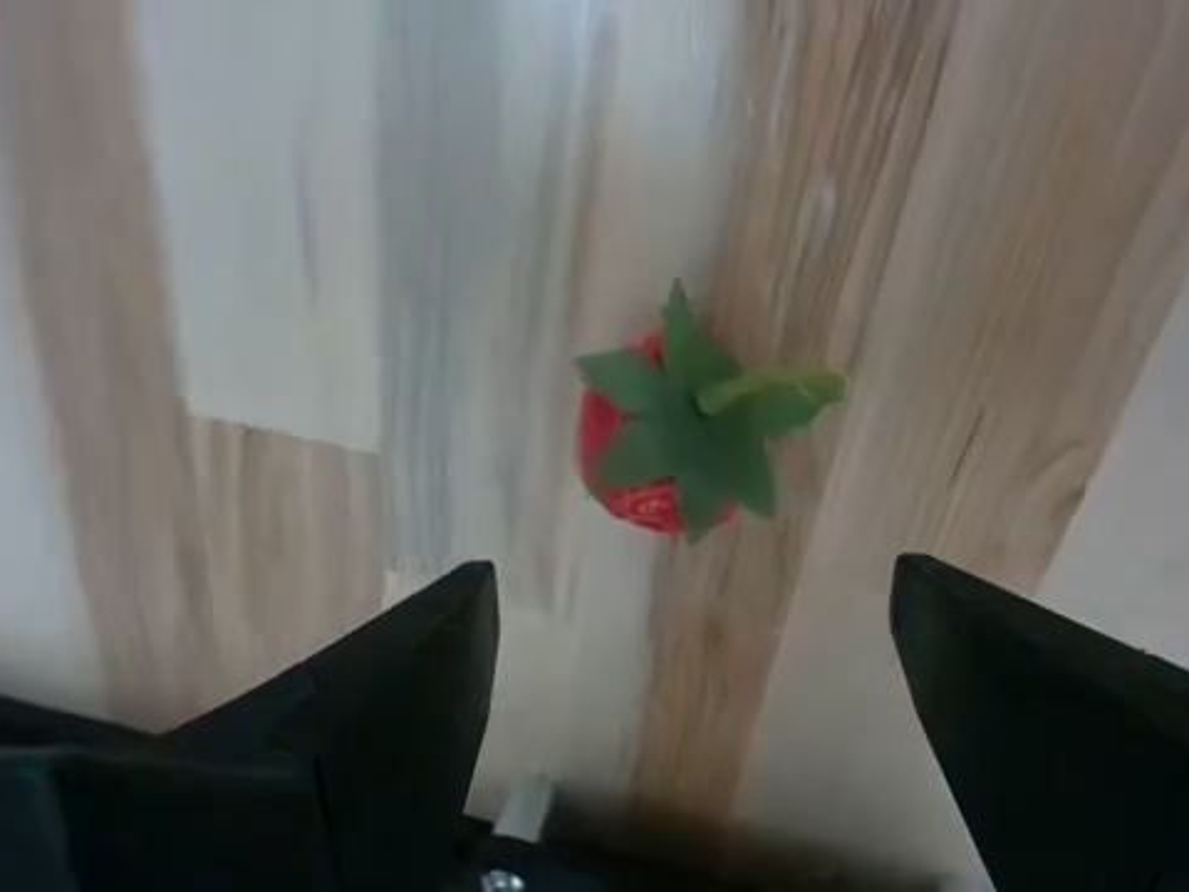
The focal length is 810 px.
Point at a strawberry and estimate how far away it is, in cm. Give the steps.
Pixel: (684, 412)
Endpoints: (578, 358), (772, 473)
Size in the image = √((772 - 578)² + (473 - 358)²) = 226 px
True size ≈ 3.6 cm
Depth = focal length × true size / size in the image = 810 × 3.6 / 226 = 12.9 cm
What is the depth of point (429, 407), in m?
0.16
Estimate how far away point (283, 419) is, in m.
0.17
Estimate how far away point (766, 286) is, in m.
0.14
